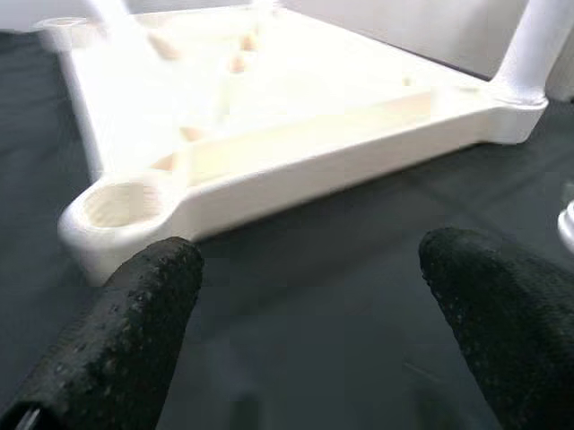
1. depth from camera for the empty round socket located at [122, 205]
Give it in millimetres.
164 millimetres
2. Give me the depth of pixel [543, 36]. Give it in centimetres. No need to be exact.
28 centimetres
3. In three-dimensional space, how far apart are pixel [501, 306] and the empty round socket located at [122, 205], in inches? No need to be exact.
6 inches
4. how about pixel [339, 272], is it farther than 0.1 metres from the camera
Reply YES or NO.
YES
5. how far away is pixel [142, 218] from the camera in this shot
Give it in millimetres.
166 millimetres
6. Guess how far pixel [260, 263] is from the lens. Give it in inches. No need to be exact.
8 inches
